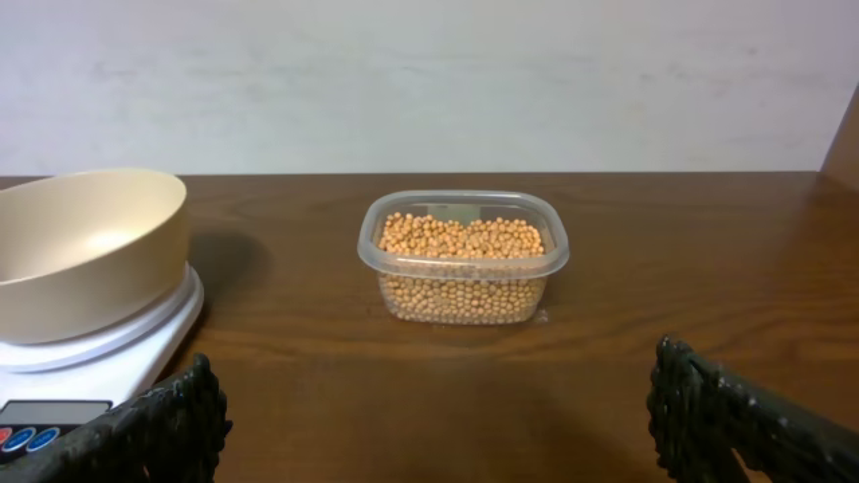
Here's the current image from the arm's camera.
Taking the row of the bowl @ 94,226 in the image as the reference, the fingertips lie below it.
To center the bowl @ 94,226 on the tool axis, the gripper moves 288 millimetres to the left and 74 millimetres down.
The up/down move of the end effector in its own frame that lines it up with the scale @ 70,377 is 129 millimetres down.
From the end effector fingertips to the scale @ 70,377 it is 304 millimetres.
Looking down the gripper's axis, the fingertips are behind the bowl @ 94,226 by 270 millimetres.
